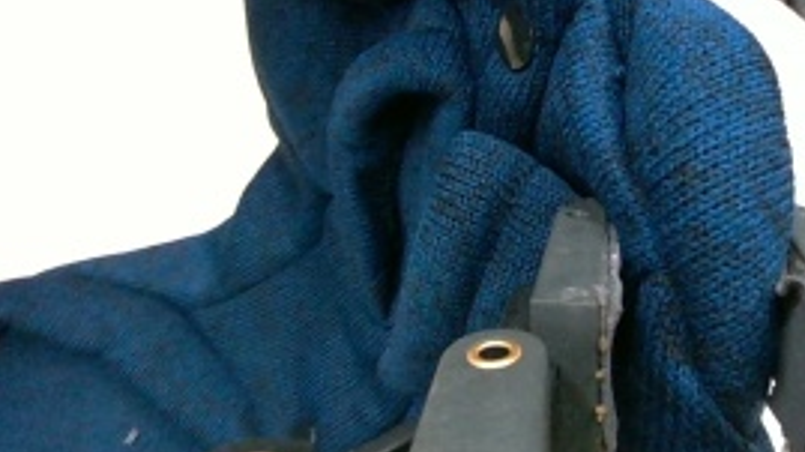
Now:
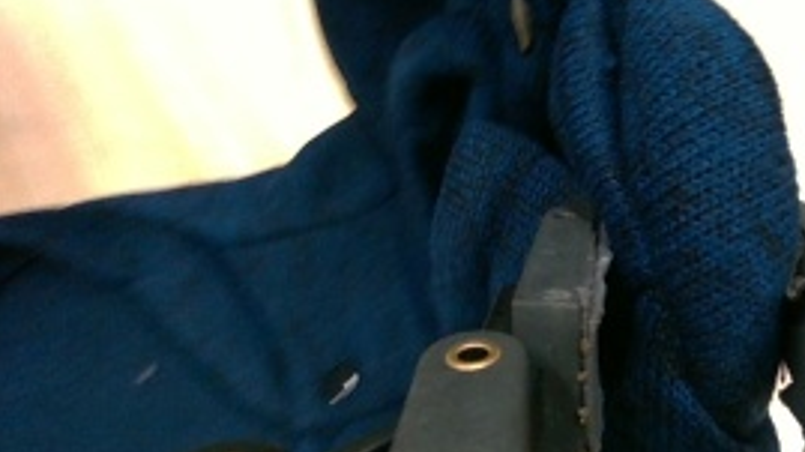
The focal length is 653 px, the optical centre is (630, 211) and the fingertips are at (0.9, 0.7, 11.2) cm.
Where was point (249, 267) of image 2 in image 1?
[216, 325]
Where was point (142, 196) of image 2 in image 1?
[111, 259]
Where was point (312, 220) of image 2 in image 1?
[262, 270]
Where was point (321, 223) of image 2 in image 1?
[269, 273]
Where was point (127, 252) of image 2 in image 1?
[100, 319]
